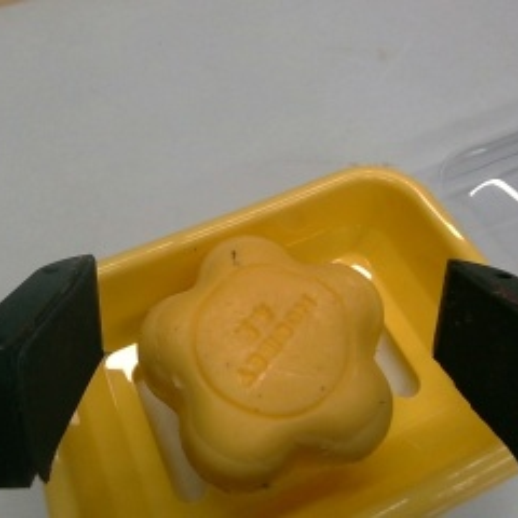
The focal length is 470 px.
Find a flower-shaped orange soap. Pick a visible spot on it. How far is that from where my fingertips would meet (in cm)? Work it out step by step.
Where the fingertips would meet: at (262, 290), depth ~ 11.4 cm
Flower-shaped orange soap: at (257, 342), depth ~ 11.0 cm
Forward = object depth - fingertip depth = 11.0 - 11.4 = -0.4 cm
Right of the fingertips ~ -0.1 cm
Down from the fingertips ~ 1.2 cm
Straight-line distance = sqrt(forward**2 + right**2 + down**2) = sqrt((-0.4)**2 + (-0.1)**2 + 1.2**2) = 1.3 cm
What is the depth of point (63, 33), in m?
0.24
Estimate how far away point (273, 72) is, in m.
0.23
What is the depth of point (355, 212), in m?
0.15
